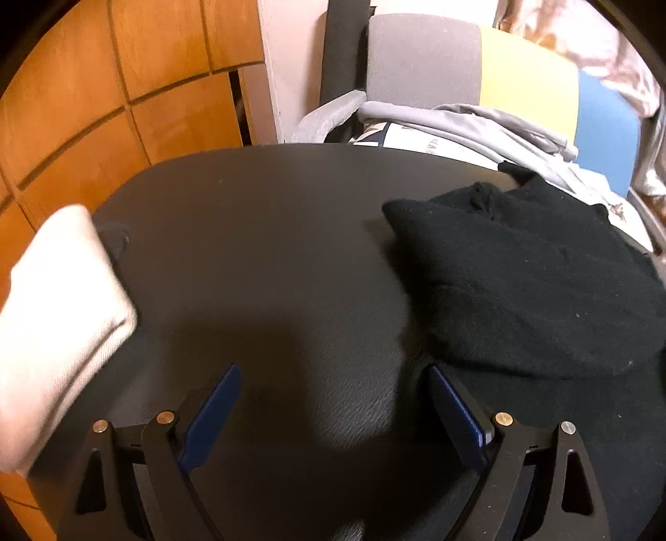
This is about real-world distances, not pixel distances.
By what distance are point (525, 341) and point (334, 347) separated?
0.323 feet

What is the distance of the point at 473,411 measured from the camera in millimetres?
70

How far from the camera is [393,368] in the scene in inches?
4.61

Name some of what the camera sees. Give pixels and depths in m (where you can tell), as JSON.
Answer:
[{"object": "dark counter", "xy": [266, 233], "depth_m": 0.184}, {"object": "folded cream-coloured cloth", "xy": [58, 328]}, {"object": "black garment", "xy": [533, 283], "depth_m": 0.120}]

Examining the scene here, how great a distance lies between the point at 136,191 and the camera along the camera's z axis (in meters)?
0.28

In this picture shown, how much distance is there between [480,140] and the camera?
1.569ft

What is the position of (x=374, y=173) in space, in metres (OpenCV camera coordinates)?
(0.042, -0.117, 0.234)

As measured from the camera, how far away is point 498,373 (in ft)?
0.33

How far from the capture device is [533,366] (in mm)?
94

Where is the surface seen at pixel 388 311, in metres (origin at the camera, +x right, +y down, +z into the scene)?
(0.031, 0.011, 0.137)

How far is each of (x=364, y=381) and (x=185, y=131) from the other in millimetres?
904

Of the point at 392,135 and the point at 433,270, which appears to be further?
the point at 392,135

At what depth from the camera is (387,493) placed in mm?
81

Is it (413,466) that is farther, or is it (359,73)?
(359,73)

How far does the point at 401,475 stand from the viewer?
3.37 inches

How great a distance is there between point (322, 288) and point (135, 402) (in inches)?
5.29

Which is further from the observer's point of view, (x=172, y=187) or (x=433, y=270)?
(x=172, y=187)

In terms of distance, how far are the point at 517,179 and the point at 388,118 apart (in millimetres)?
479
